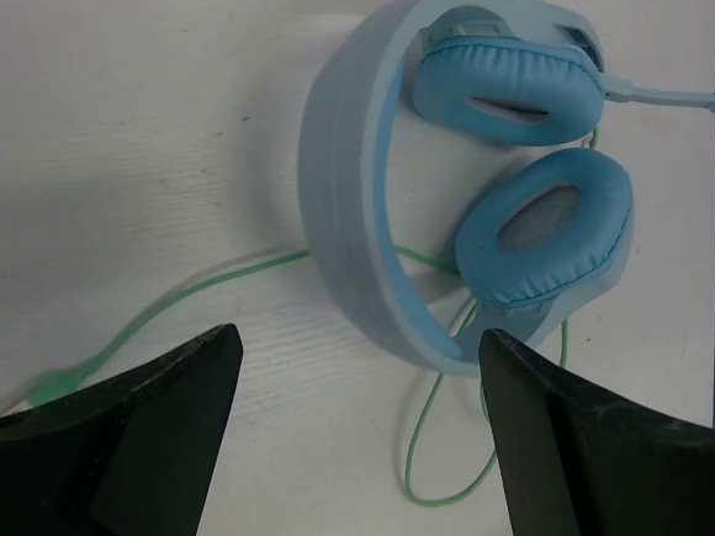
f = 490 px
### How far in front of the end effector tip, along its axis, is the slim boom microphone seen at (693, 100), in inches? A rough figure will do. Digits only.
7

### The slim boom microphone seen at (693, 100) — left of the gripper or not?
No.

